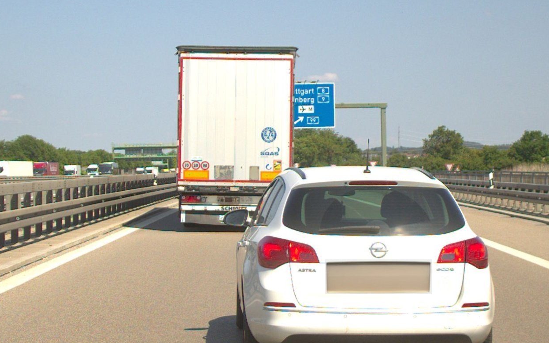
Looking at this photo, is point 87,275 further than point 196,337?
Yes

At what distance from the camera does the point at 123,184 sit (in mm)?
40796

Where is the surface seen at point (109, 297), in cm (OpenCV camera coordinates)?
(-186, 141, 1691)

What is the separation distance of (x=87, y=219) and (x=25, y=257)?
38.8 ft

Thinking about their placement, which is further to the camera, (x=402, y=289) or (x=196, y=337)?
(x=196, y=337)

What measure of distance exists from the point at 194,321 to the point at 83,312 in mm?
1423

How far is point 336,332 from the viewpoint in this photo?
9.34 m

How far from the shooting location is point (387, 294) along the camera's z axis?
373 inches

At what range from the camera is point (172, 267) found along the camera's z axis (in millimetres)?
21462

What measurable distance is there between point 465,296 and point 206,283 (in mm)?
9835

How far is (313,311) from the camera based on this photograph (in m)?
9.43

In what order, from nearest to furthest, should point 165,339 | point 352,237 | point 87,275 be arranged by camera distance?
point 352,237, point 165,339, point 87,275

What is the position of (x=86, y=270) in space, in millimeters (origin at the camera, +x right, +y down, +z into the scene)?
(-2571, 1342, 20579)

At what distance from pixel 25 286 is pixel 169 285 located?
1744 mm

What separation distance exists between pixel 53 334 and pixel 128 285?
5059mm

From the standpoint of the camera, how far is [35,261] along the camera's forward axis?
70.7 ft

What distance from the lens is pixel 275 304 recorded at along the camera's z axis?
31.1ft

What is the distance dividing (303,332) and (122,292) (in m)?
8.34

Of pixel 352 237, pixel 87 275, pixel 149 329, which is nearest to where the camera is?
pixel 352 237

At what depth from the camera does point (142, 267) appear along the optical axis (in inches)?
848

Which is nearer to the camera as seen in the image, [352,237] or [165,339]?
[352,237]

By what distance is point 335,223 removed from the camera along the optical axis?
9.51 meters

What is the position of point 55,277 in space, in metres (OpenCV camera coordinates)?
(-2.86, 1.37, 19.63)
